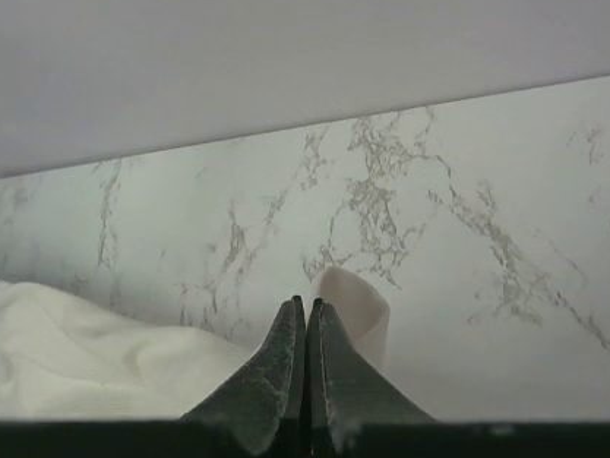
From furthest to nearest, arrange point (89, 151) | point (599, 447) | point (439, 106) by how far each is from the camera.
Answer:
point (89, 151) > point (439, 106) > point (599, 447)

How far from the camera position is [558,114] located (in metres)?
0.280

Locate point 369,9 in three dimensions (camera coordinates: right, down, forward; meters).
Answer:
(0.031, -0.105, 0.274)

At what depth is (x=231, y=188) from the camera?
403 millimetres

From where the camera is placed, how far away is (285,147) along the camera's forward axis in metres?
0.388

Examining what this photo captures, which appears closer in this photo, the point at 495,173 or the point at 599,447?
the point at 599,447

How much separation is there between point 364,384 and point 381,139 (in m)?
0.263

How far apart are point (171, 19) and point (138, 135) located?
6.56 inches

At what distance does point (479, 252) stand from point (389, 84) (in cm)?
11.3

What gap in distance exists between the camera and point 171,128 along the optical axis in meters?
0.439

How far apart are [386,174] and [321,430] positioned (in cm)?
26.5

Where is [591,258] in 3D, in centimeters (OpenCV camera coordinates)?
(12.3, 1.3, 24.2)

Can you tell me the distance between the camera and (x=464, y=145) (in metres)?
0.304

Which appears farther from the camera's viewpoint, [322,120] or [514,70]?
[322,120]

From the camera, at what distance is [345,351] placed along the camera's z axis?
0.109 metres

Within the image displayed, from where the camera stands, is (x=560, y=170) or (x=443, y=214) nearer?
(x=560, y=170)

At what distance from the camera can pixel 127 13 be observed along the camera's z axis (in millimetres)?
322

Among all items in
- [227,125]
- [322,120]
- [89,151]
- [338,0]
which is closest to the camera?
[338,0]

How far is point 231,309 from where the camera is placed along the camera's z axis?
35.4 centimetres

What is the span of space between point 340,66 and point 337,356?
244 mm

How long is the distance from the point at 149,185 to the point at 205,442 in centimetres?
45.0

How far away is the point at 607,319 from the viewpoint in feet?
0.748

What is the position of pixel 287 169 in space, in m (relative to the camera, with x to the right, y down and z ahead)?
(-0.011, -0.039, 0.377)
